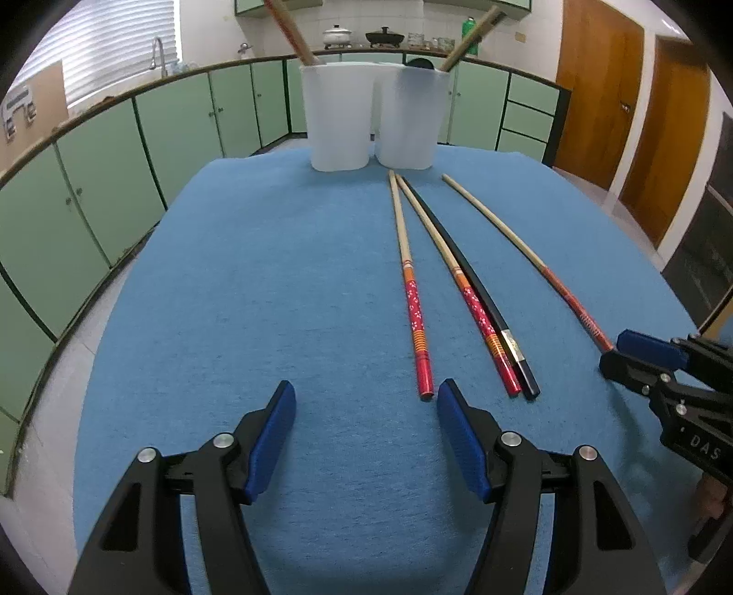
**Question:** In three-dimensional space, how far apart are the surface at (440, 141) and the black chopstick @ (493, 306)? Use a full sentence.
**Answer:** From the surface at (440, 141) to the black chopstick @ (493, 306) it is 2.082m.

**Question:** I want to know how far the surface at (348, 318) is from the surface at (578, 339). Tell me briefly.
**Answer:** Straight-line distance, the surface at (348, 318) to the surface at (578, 339): 0.147m.

